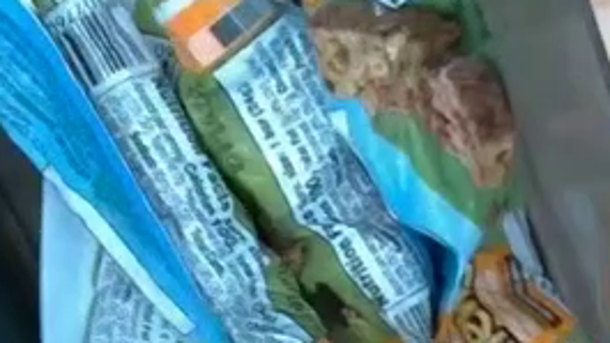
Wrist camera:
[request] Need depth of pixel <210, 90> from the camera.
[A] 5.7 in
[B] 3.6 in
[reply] A
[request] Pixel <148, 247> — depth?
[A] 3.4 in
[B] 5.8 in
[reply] B
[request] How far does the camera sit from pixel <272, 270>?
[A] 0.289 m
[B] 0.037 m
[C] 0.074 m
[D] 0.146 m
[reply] D
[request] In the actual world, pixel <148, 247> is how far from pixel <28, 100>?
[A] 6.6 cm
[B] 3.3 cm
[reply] B
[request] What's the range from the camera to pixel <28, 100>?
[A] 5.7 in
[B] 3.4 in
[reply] A
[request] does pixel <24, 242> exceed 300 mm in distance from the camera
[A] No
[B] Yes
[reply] A
